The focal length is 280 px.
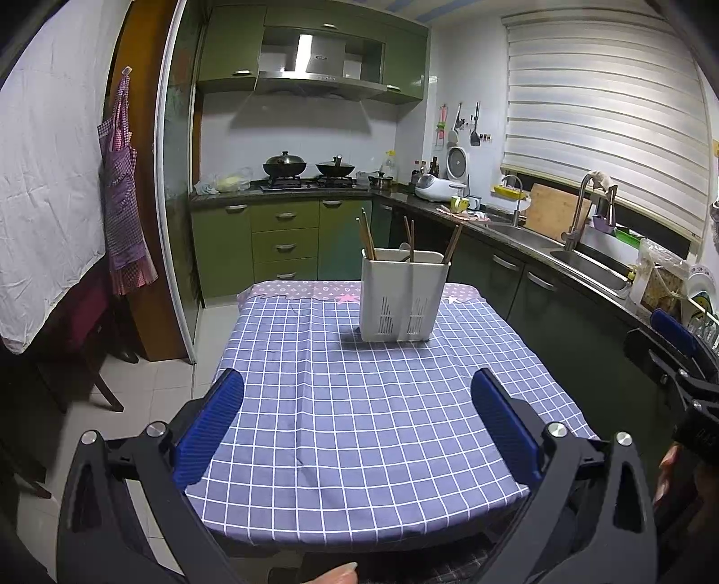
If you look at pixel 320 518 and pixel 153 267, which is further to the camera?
pixel 153 267

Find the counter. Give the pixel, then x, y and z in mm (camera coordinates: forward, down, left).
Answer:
(360,440), at (313, 183, -5)

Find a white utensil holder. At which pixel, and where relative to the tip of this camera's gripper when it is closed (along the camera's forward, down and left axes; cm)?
(403, 294), offset (32.5, -3.5, -7.9)

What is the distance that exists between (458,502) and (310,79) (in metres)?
2.106

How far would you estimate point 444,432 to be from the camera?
0.326 meters

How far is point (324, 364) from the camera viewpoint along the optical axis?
0.437 metres

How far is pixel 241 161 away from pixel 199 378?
1.636 m

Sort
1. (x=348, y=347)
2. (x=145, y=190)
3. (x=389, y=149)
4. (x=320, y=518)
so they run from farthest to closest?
(x=389, y=149) > (x=145, y=190) > (x=348, y=347) > (x=320, y=518)

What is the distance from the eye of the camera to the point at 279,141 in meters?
1.930

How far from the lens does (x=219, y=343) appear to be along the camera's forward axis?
1519 mm

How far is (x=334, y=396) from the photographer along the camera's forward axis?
0.378 m

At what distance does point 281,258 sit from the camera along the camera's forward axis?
1.885 metres

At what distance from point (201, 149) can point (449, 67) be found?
208.4 centimetres

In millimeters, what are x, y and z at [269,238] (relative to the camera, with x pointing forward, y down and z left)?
(1780, -381, 585)

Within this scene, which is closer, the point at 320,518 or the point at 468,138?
the point at 320,518

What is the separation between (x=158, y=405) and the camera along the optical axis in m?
1.025

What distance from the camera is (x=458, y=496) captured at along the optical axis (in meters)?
0.240

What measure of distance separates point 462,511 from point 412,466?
86 millimetres

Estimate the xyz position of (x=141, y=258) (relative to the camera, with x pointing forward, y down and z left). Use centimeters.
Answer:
(100.1, -17.0, 100.8)
